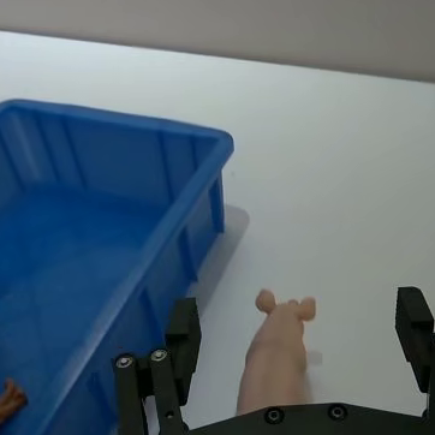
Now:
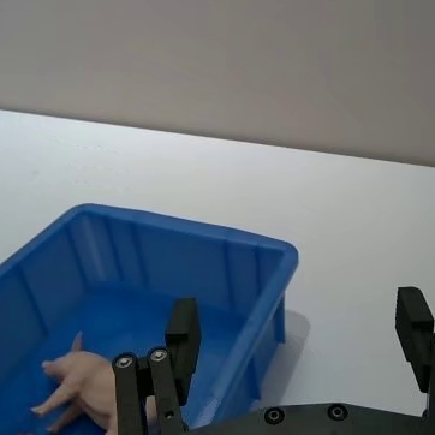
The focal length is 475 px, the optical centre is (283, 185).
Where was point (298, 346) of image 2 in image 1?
[237, 236]
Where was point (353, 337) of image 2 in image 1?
[292, 227]
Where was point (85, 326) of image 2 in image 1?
[21, 225]
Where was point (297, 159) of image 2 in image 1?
[244, 69]
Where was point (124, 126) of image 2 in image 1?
[63, 39]
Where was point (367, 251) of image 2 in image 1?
[309, 153]
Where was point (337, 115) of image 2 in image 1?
[284, 24]
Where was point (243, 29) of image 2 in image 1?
out of view
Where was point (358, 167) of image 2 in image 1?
[305, 77]
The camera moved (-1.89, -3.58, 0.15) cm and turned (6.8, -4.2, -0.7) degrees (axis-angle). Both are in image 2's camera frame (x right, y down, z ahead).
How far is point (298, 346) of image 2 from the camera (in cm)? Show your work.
Same point in image 1: (237, 236)
Lens distortion: small
With the camera's turn undone = (237, 236) rotated by (-6.8, 4.2, 0.7) degrees = (270, 293)
Disparity in y = 293 − 346 = -53 px
Pixels from centre = 293 − 185 = 108 px
Depth = (focal length × move down − pixels from centre × move ahead) / disparity = (475 × (-3.58) − 108 × 0.15) / (-53) = (-1700.5 − 16.2) / (-53) = -1716.7 / (-53) = 32.4 cm
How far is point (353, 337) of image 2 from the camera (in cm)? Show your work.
Same point in image 1: (292, 227)
Lens distortion: small
With the camera's turn undone = (292, 227) rotated by (-6.8, 4.2, 0.7) degrees = (327, 285)
Disparity in y = 285 − 337 = -52 px
Pixels from centre = 285 − 185 = 100 px
Depth = (focal length × move down − pixels from centre × move ahead) / disparity = (475 × (-3.58) − 100 × 0.15) / (-52) = (-1700.5 − 15) / (-52) = -1715.5 / (-52) = 33.0 cm
